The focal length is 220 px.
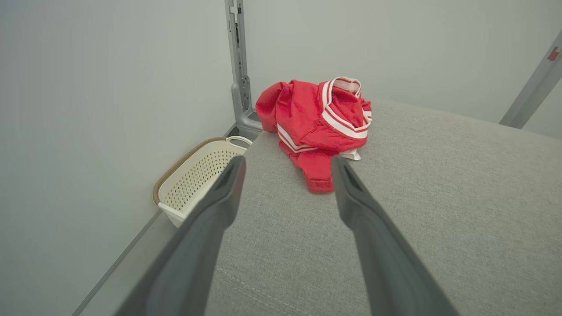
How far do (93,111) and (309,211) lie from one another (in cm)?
41.0

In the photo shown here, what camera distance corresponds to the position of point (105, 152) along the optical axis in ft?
1.339

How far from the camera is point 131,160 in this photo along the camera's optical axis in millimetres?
469

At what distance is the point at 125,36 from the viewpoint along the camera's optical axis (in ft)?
1.299

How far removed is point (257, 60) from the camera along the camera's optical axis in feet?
2.941

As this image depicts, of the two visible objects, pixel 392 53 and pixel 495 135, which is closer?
pixel 495 135

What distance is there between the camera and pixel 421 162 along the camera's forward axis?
32.5cm

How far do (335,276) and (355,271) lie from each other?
22 millimetres

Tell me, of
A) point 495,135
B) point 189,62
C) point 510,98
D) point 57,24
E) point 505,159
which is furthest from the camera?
point 510,98

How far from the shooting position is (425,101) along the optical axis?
2.442 ft

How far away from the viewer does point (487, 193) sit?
28.0cm

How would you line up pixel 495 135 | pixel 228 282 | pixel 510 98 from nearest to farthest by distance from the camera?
pixel 228 282 → pixel 495 135 → pixel 510 98

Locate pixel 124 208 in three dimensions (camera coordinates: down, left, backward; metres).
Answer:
(0.129, 0.351, -0.475)

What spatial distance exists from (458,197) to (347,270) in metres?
0.185

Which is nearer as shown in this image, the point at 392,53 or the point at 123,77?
the point at 123,77

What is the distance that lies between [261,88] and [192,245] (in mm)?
959

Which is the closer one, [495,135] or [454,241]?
[454,241]

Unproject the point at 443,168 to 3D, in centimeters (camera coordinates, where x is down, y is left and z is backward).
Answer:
(2.5, -24.4, -31.6)

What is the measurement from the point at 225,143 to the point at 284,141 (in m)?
0.447

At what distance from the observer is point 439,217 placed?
256 mm

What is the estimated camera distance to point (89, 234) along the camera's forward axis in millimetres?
404

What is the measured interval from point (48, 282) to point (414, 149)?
2.191ft

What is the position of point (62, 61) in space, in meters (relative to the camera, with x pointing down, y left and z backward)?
(-0.138, 0.334, -0.310)
